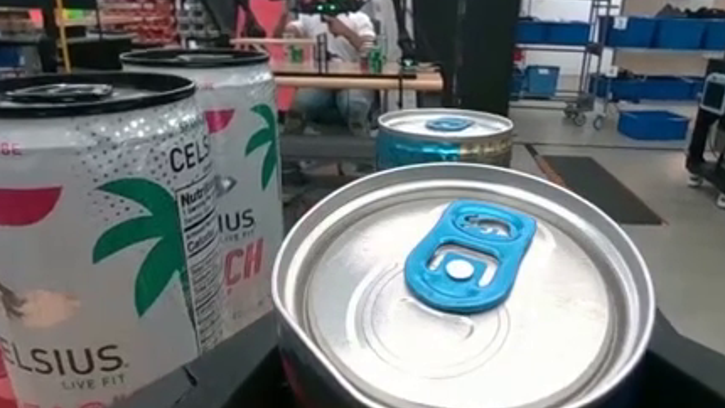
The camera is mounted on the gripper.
<question>Which is the more faraway one, pixel 638,58 or pixel 558,201?</question>
<answer>pixel 638,58</answer>
<question>From where the camera stands, is pixel 434,2 or pixel 361,209 closer?</question>
<answer>pixel 361,209</answer>
<question>When you look at this photo, can you tell me which of the two, pixel 717,157 or pixel 424,117, is positioned farther away from the camera that took it?</question>
<answer>pixel 717,157</answer>
<question>What distance separates pixel 558,201 from pixel 717,157? (Unit: centimeters)</question>
<answer>413 centimeters</answer>
<question>Is pixel 295,54 less than 210 centimeters from the camera?</question>
<answer>no</answer>
